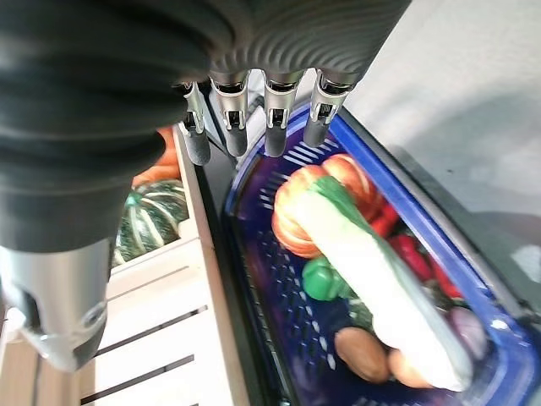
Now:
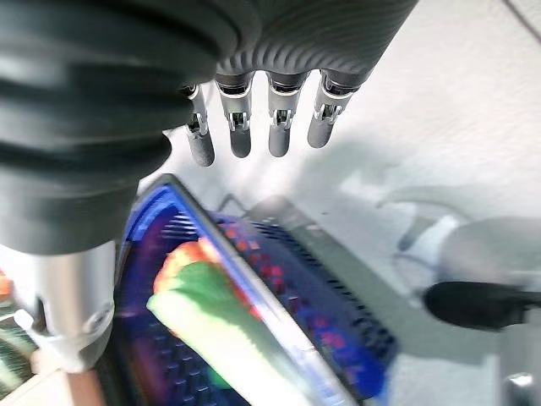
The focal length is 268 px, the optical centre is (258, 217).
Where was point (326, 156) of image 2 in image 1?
[470, 108]
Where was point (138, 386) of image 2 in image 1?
[250, 274]
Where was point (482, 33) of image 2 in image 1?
out of view
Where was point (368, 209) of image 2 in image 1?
[513, 171]
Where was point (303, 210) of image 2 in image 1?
[423, 164]
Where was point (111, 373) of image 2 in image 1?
[232, 257]
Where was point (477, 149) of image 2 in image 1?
out of view
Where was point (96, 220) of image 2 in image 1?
on the gripper
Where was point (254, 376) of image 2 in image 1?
[374, 283]
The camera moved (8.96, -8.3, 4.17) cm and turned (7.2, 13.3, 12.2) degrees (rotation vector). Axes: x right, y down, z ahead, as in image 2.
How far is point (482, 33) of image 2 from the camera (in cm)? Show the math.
Same point in image 1: out of view, so can't triangulate
Depth: about 52.1 cm
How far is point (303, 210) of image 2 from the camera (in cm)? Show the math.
Same point in image 1: (423, 164)
Lens distortion: small
Corrected for the turn = (423, 164) rotated by (-7.2, -13.3, -12.2) degrees = (335, 178)
Disparity in x = 335 - 303 = 32 px
Pixels from centre = 335 - 258 = 77 px
Depth = (focal length * move right - pixels from centre * move ahead) / disparity = (268 * 8.96 - 77 * 4.17) / 32 = (2401.28 - 321.09) / 32 = 2080.19 / 32 = 65.0 cm
